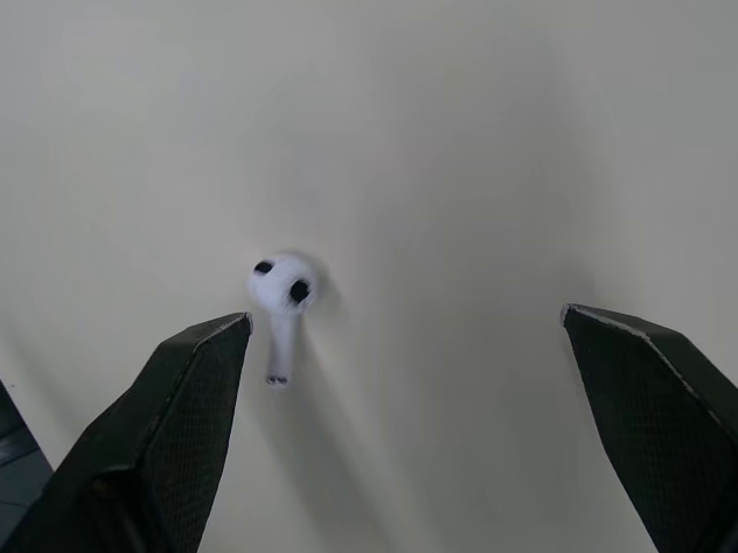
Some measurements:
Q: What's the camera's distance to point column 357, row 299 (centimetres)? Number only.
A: 11.5
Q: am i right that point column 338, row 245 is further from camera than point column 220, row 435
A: yes
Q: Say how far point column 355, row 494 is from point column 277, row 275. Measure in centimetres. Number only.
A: 6.8
